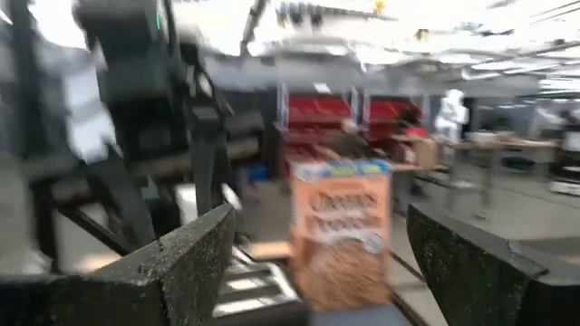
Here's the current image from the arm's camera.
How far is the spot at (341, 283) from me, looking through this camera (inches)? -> Estimated at 23.2 in.
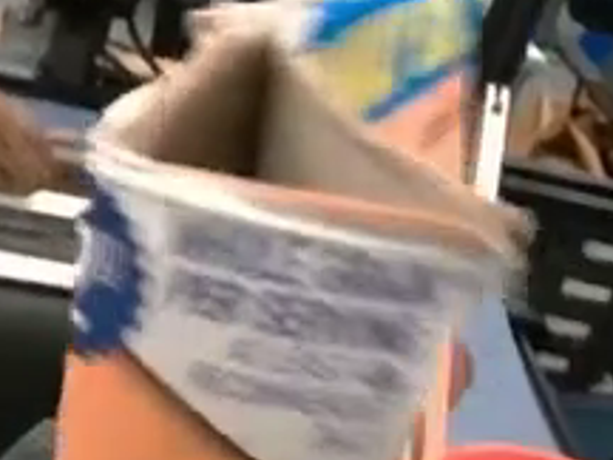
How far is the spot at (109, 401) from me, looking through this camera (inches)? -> Estimated at 2.5 in.
